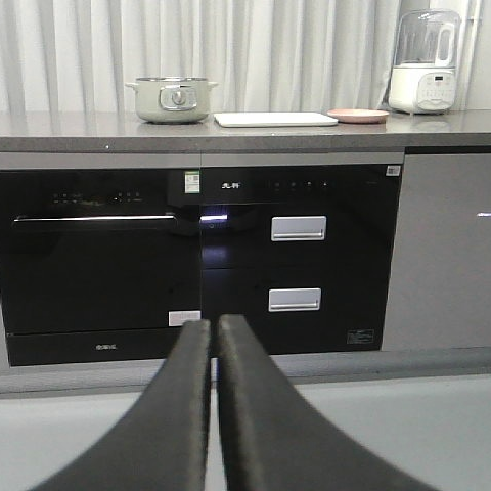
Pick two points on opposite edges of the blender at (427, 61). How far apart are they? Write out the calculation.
Real span ≈ 21.4 cm
Opposite edges: (395, 59), (455, 63)
Apparent span = sqrt((455 - 395)^2 + (63 - 59)^2) = 60 px
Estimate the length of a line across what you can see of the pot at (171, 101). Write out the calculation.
Real span ≈ 13.7 cm
Opposite edges: (171, 77), (171, 122)
Apparent span = 122 - 77 = 45 px
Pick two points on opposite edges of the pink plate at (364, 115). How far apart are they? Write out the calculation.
Real span ≈ 18.0 cm
Opposite edges: (328, 114), (384, 117)
Apparent span = sqrt((384 - 328)^2 + (117 - 114)^2) = 56 px
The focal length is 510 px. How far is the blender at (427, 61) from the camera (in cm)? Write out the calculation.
Depth = focal length * real span / apparent span = 510 * 21.4 / 60 = 181.9 cm
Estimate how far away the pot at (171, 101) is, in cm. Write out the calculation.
Depth = focal length * real span / apparent span = 510 * 13.7 / 45 = 155.3 cm
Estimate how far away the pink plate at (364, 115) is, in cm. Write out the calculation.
Depth = focal length * real span / apparent span = 510 * 18.0 / 56 = 163.9 cm
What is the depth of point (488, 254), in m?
1.60
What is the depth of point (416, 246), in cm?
157.3
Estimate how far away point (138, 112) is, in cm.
163.7
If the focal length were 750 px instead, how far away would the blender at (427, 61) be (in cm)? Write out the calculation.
Depth = focal length * real span / apparent span = 750 * 21.4 / 60 = 267.5 cm
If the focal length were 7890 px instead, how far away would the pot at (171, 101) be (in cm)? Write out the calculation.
Depth = focal length * real span / apparent span = 7890 * 13.7 / 45 = 2402.1 cm
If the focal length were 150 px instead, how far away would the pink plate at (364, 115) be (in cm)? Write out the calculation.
Depth = focal length * real span / apparent span = 150 * 18.0 / 56 = 48.2 cm
